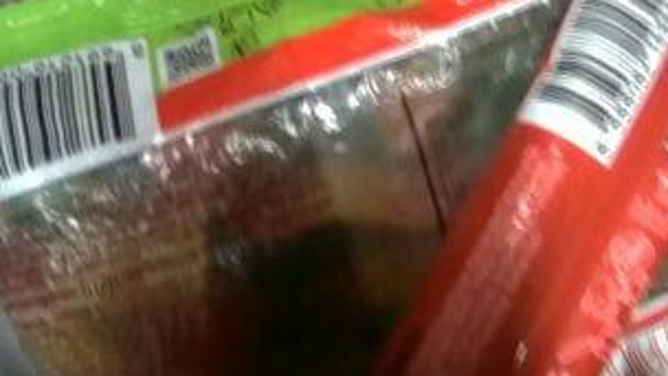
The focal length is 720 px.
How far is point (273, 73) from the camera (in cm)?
11.1
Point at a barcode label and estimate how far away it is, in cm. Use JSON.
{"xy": [627, 7], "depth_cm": 10.4}
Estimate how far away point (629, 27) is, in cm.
10.3
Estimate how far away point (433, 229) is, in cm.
10.8
